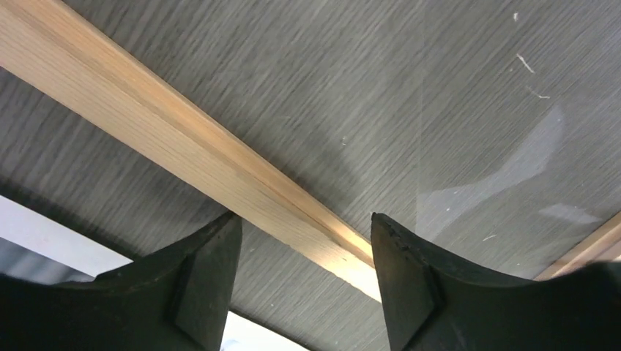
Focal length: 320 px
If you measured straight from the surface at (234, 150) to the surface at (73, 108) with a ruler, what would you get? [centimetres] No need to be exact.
5

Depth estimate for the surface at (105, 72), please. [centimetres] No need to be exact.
9

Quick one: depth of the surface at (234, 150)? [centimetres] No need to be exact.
12

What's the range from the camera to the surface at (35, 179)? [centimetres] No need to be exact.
12

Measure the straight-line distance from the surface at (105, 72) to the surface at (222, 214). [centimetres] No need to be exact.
7

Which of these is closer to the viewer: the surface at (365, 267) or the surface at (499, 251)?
surface at (365, 267)

